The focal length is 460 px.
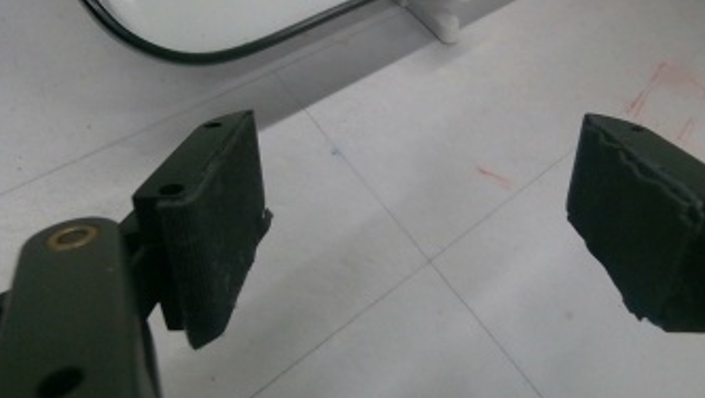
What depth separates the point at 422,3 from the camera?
187mm

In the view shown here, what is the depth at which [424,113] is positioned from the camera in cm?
17.4

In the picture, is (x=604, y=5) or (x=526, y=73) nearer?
(x=526, y=73)

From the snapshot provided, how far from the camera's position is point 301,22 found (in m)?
0.15

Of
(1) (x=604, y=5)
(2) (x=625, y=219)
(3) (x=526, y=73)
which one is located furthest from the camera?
(1) (x=604, y=5)

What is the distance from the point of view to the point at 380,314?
13.9 centimetres

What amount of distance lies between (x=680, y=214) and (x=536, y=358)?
0.262 ft

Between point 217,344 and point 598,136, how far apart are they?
0.363 feet

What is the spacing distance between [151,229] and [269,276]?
2.73 inches

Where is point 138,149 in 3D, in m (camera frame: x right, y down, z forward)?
(-0.070, -0.017, 0.157)

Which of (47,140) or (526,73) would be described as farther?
(526,73)

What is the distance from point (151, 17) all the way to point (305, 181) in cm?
6.5

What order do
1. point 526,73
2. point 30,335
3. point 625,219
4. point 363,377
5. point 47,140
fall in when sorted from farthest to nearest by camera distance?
point 526,73 → point 47,140 → point 363,377 → point 625,219 → point 30,335

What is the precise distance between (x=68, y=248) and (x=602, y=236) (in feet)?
0.32

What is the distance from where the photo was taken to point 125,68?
17.2 cm

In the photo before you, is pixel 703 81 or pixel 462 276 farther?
pixel 703 81

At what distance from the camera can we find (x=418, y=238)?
0.15 metres

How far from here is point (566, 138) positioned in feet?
0.57

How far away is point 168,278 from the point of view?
76 millimetres

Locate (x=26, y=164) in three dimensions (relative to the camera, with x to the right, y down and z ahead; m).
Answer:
(-0.102, -0.011, 0.152)

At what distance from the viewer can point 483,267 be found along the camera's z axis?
148 mm

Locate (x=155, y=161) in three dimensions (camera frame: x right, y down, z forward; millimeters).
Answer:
(-64, -12, 156)

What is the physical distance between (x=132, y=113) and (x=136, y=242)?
103 mm
